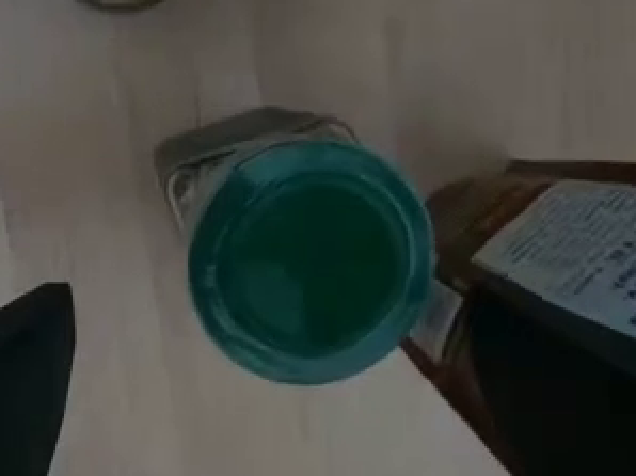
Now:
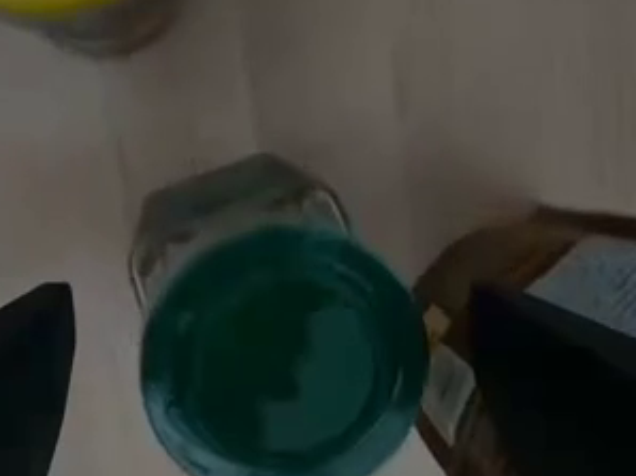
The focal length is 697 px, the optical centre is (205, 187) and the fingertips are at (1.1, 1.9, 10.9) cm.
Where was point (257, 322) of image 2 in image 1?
[293, 222]
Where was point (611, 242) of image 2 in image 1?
[580, 184]
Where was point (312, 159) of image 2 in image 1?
[314, 108]
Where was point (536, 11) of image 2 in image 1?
out of view
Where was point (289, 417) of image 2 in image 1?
[321, 304]
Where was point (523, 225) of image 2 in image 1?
[501, 174]
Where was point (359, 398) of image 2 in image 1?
[381, 283]
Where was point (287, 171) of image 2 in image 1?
[296, 115]
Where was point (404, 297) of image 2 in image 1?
[415, 203]
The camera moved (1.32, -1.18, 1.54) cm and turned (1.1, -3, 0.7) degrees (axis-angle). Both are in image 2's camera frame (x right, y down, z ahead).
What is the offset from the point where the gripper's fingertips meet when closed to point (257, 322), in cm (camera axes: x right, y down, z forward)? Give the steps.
Same point in image 1: (293, 222)
Lens distortion: small
Without the rotation = (293, 222) rotated by (-1.1, 3, -0.7) degrees = (331, 234)
Shift in y = 234 − 322 = -88 px
Pixels from centre = 234 − 187 = 47 px
Depth = (focal length × move down − pixels from centre × move ahead) ÷ shift = (697 × (-1.18) − 47 × 1.54) ÷ (-88) = (-822.46 − 72.38) ÷ (-88) = -894.84 ÷ (-88) = 10.2 cm
Right of the camera = (x − centre x) × depth ÷ focal length = (257 − 205) × 10.2 ÷ 697 = 0.8 cm
Down from the camera = (y − centre y) × depth ÷ focal length = (322 − 187) × 10.2 ÷ 697 = 2.0 cm
From the fingertips = (right, down, depth) − fingertips = (0.8, 2.0, 10.2) − (1.1, 1.9, 10.9) = (-0.3, 0.1, -0.7) cm
Between the fingers? yes
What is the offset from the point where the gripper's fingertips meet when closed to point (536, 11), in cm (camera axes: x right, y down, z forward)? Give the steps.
Same point in image 1: out of view, so can't triangulate
Estimated depth ≈ 20.6 cm
Right of the camera = (x − centre x) × depth ÷ focal length = (536 − 205) × 20.6 ÷ 697 = 9.8 cm
Down from the camera = (y − centre y) × depth ÷ focal length = (11 − 187) × 20.6 ÷ 697 = -5.2 cm
From the fingertips = (right, down, depth) − fingertips = (9.8, -5.2, 20.6) − (1.1, 1.9, 10.9) = (8.7, -7.1, 9.7) cm
Between the fingers? no
